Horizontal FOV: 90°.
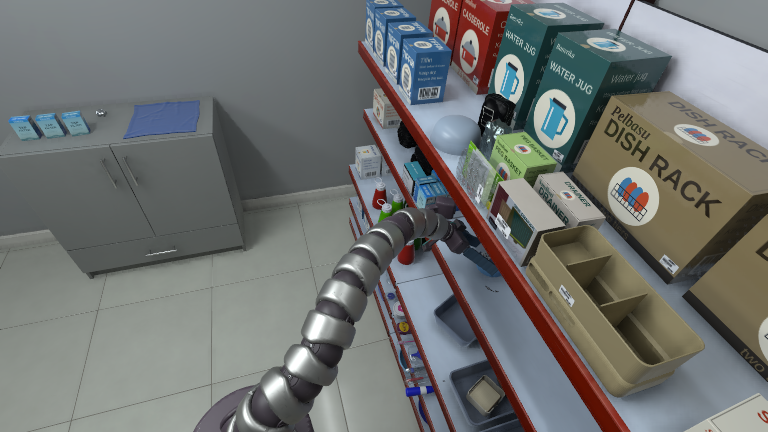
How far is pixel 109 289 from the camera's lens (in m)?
2.275

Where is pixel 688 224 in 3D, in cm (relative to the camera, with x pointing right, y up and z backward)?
(63.9, -1.8, -80.8)

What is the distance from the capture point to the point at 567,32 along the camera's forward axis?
3.463ft

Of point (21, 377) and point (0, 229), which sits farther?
point (0, 229)

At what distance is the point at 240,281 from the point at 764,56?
241.3cm

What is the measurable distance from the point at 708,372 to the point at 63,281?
2971 millimetres

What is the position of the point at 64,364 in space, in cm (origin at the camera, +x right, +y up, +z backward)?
(-161.5, -75.1, -194.7)

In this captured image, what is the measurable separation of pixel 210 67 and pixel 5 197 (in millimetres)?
1443

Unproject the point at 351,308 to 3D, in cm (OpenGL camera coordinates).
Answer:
(-6.6, -18.8, -78.4)

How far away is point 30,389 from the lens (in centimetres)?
185.3

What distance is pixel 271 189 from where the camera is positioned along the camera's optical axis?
9.061 ft

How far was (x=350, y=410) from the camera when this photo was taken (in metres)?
1.871

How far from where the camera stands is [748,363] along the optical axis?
0.747 meters

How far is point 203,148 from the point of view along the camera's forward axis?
194.0 cm

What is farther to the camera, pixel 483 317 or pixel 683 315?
pixel 483 317

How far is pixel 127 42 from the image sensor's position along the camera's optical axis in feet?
6.219

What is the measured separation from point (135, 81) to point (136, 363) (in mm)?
1463

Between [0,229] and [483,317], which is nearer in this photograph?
[483,317]

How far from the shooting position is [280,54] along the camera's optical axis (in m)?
2.149

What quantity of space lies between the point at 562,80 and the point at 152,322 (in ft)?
7.521

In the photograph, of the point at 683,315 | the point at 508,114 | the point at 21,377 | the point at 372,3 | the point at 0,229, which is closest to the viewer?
the point at 683,315

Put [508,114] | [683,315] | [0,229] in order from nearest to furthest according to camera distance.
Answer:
[683,315] < [508,114] < [0,229]

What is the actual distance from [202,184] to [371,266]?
1.588 meters
